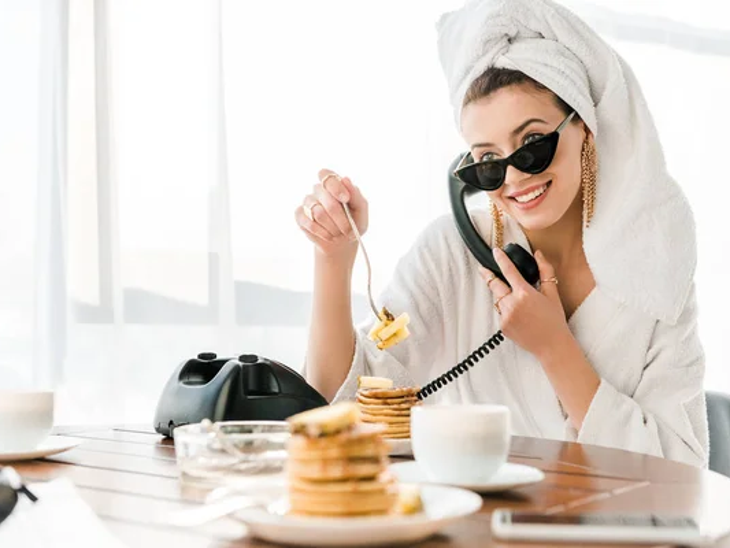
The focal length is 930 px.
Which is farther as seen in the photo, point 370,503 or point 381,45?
point 381,45

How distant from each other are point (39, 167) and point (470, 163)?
125 centimetres

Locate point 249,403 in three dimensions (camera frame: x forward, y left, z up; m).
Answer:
(1.26, 0.16, -0.18)

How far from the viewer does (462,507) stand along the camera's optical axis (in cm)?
68

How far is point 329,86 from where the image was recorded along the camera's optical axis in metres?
2.87

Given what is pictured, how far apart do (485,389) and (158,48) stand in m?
1.37

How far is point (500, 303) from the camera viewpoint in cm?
188

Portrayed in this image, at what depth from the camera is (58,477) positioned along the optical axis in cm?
98

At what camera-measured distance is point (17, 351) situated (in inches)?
97.1

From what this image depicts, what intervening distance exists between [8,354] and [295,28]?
1.26 m

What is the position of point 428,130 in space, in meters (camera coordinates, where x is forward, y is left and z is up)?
(3.08, -0.21, 0.48)

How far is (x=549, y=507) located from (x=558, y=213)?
43.2 inches

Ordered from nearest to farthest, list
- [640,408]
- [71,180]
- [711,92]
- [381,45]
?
1. [640,408]
2. [71,180]
3. [381,45]
4. [711,92]

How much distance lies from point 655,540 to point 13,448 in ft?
2.54

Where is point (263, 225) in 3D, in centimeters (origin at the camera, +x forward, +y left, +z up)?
(279, 30, 15)

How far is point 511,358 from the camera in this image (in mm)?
1984

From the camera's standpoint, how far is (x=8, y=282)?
2.45 m

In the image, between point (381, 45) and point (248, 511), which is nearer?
point (248, 511)

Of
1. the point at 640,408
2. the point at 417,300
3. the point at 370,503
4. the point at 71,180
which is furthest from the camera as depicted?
the point at 71,180

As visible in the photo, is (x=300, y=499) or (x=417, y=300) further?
(x=417, y=300)

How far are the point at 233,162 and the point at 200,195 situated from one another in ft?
0.49

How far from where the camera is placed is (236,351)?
9.02ft

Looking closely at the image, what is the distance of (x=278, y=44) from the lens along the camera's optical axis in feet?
9.21
